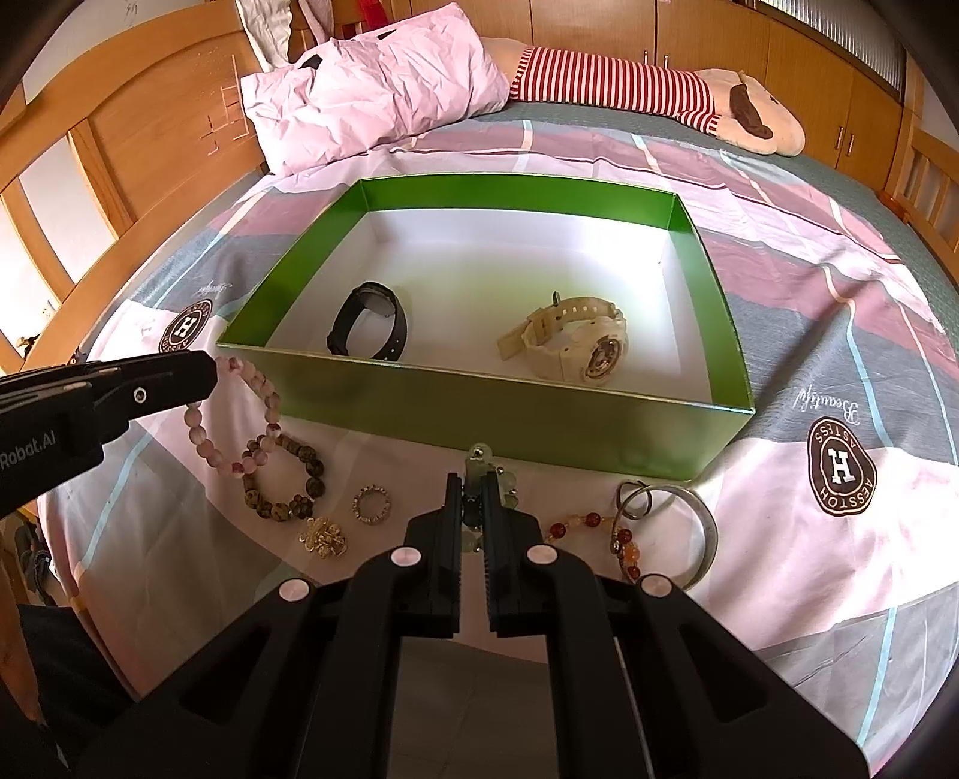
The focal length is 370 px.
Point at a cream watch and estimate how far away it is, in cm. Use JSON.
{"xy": [597, 344], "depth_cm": 19.4}
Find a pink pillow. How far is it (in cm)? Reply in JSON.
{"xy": [377, 87], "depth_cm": 48.5}
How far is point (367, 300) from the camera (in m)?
0.264
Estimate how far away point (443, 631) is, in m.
0.067
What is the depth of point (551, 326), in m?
0.238
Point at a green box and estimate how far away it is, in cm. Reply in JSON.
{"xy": [617, 431], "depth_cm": 15.4}
